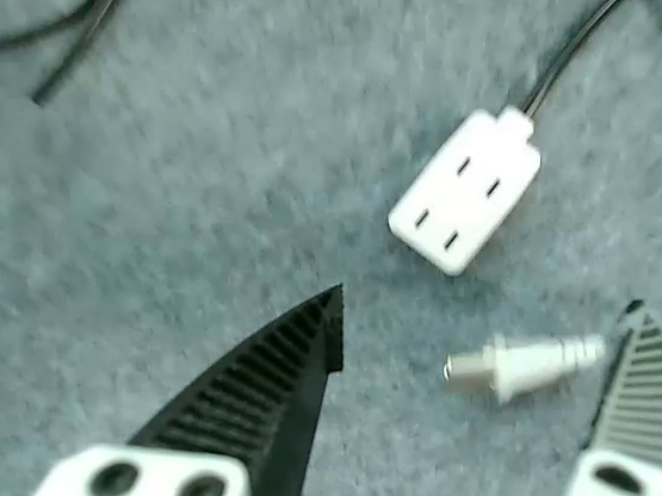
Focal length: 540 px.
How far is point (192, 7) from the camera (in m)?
0.196
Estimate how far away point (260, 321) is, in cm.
20.3
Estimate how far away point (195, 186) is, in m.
0.201
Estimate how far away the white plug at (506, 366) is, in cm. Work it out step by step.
Real span ≈ 4.8 cm
Edges: (451, 389), (577, 337)
Span in pixels = √((577 - 451)² + (389 - 337)²) = 136 px
Depth = focal length · real span / span in pixels = 540 · 4.8 / 136 = 19.1 cm
